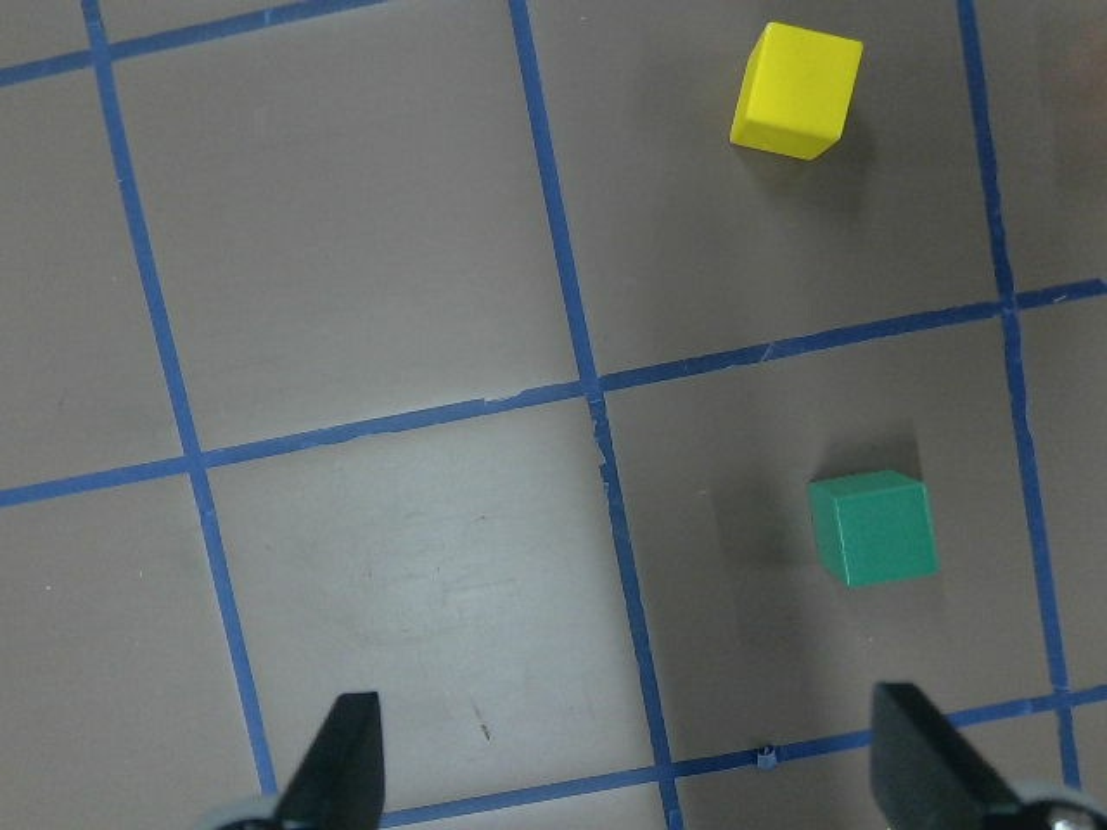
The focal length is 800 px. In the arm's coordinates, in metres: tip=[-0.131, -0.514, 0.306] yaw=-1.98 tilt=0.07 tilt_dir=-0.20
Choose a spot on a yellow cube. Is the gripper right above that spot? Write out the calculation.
Yellow cube: pixel (801, 70)
Spot straight below the gripper: (592, 493)
Gap right in the image ≈ 0.108 m
Gap up in the image ≈ 0.217 m
Image right, in the arm's axes = (cos(yaw), sin(yaw)) = (cos(-1.98), sin(-1.98)) = (-0.398, -0.917)
Image up, in the arm's axes = (-sin(yaw), cos(yaw)) = (0.917, -0.398)
Move = gap right × image right + gap up × image up = 0.108 × (-0.398, -0.917) + 0.217 × (0.917, -0.398) = (0.156, -0.185) m
New position = tip + move = (-0.131, -0.514) + (0.156, -0.185) = (0.025, -0.699) m
Length of the move = √(0.156² + (-0.185)²) = 0.242 m
Lined up (within 0.02 m)? 0.242 ≥ 0.02, so no
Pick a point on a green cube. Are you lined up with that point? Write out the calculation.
Green cube: pixel (874, 528)
Spot straight below the gripper: (592, 493)
Gap right in the image ≈ 0.147 m
Gap up in the image ≈ -0.016 m
Image right, in the arm's axes = (cos(yaw), sin(yaw)) = (cos(-1.98), sin(-1.98)) = (-0.398, -0.917)
Image up, in the arm's axes = (-sin(yaw), cos(yaw)) = (0.917, -0.398)
Move = gap right × image right + gap up × image up = 0.147 × (-0.398, -0.917) + (-0.016) × (0.917, -0.398) = (-0.073, -0.128) m
New position = tip + move = (-0.131, -0.514) + (-0.073, -0.128) = (-0.204, -0.642) m
Length of the move = √((-0.073)² + (-0.128)²) = 0.147 m
Lined up (within 0.02 m)? 0.147 ≥ 0.02, so no
